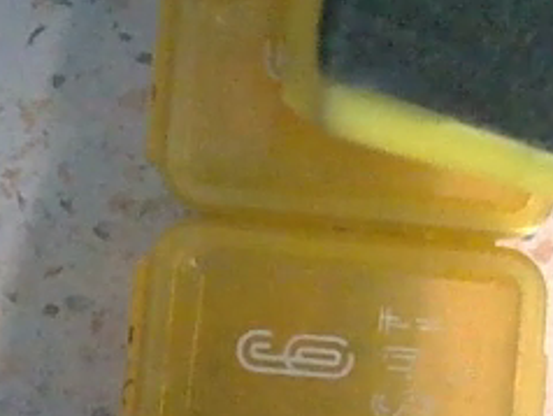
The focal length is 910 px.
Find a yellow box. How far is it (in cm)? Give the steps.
Pixel: (342, 375)
Opposite edges: (131, 360), (541, 392)
Size in pixels = sqrt((541 - 131)^2 + (392 - 360)^2) = 411 px
Physical size ≈ 4.1 cm
Distance = focal length * physical size / size in pixels = 910 * 4.1 / 411 = 9.1 cm
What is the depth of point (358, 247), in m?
0.09
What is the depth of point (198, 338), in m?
0.09
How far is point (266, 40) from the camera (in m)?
0.09
